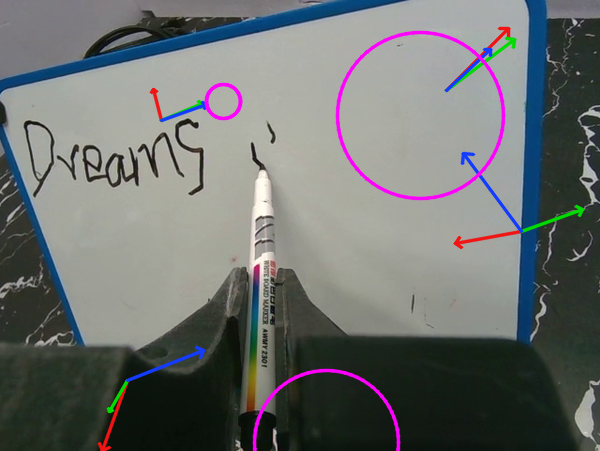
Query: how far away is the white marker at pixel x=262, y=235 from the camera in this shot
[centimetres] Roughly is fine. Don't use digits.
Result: sixteen centimetres
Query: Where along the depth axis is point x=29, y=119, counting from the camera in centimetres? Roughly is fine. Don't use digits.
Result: twenty-four centimetres
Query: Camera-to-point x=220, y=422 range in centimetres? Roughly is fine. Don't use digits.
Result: six centimetres
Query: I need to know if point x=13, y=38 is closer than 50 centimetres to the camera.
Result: no
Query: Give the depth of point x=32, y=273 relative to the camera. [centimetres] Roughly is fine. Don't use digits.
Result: forty-three centimetres
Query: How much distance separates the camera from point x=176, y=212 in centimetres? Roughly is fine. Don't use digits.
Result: twenty-three centimetres
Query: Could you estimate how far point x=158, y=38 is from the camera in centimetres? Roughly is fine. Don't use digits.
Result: fifty-four centimetres
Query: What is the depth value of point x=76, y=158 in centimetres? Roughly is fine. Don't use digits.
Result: twenty-four centimetres
